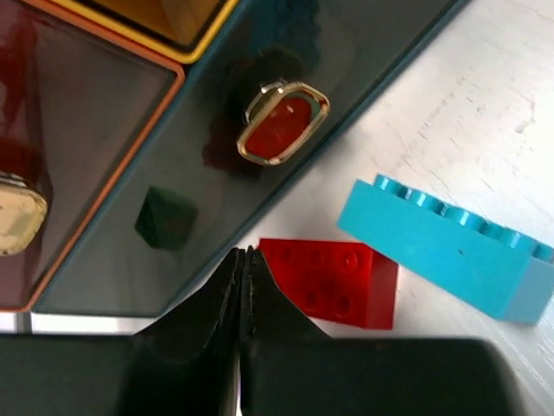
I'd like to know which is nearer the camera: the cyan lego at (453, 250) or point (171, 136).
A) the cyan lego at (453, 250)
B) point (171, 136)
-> A)
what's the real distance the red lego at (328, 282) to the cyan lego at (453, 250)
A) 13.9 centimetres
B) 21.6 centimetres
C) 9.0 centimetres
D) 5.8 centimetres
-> D)
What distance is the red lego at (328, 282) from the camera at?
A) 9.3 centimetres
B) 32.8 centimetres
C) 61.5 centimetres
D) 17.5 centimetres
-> D)
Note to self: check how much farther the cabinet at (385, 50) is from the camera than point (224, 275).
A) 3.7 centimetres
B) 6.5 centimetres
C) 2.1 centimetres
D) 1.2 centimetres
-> B)
